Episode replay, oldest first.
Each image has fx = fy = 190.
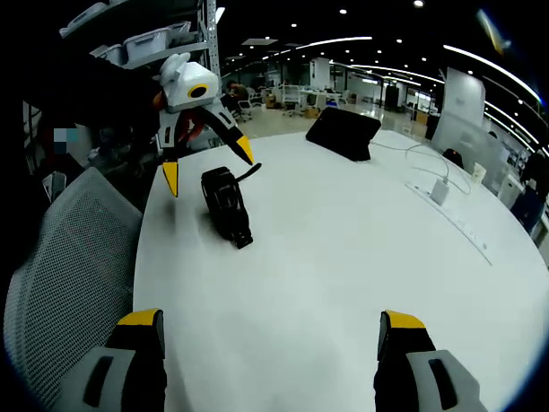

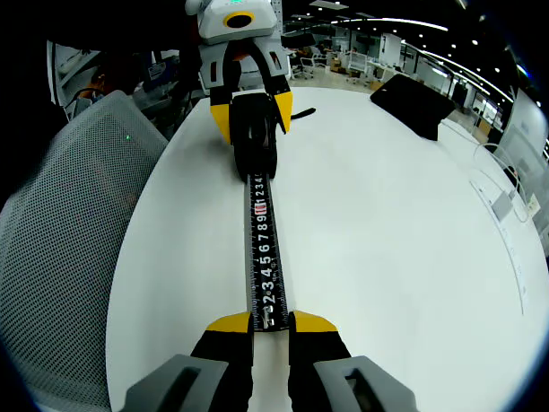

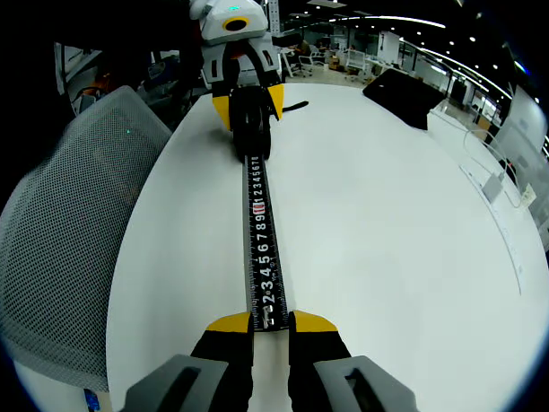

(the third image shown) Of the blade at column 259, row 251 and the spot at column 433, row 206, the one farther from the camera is the spot at column 433, row 206.
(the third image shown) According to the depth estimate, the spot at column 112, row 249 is 17 cm from the camera.
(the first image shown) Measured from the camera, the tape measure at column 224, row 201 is 24 cm away.
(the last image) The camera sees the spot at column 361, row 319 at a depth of 11 cm.
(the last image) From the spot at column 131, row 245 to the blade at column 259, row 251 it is 14 cm.
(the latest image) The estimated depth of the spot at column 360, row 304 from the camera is 12 cm.
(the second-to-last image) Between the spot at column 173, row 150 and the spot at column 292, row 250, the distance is 24 cm.
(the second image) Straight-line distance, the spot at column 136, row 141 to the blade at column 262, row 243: 30 cm.
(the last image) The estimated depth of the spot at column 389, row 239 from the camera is 16 cm.
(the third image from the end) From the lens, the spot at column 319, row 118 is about 60 cm away.
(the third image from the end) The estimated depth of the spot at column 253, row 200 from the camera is 32 cm.
